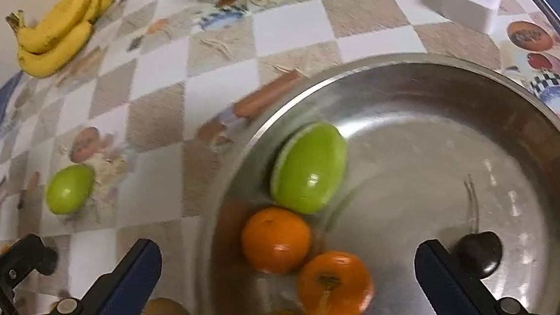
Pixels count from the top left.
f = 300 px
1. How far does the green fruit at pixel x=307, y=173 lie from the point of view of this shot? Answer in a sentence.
The depth of the green fruit at pixel x=307, y=173 is 15.4 centimetres.
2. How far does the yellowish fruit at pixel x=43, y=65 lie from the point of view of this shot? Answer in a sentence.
The depth of the yellowish fruit at pixel x=43, y=65 is 33.8 centimetres.
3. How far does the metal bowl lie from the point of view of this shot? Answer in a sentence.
The depth of the metal bowl is 17.4 centimetres.
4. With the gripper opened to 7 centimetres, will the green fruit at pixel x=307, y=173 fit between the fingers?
yes
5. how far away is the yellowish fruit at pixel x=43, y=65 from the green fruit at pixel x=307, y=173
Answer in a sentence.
The actual distance between the green fruit at pixel x=307, y=173 and the yellowish fruit at pixel x=43, y=65 is close to 45.4 centimetres.
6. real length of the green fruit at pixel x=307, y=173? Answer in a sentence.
At its longest, the green fruit at pixel x=307, y=173 measures roughly 5.2 centimetres.
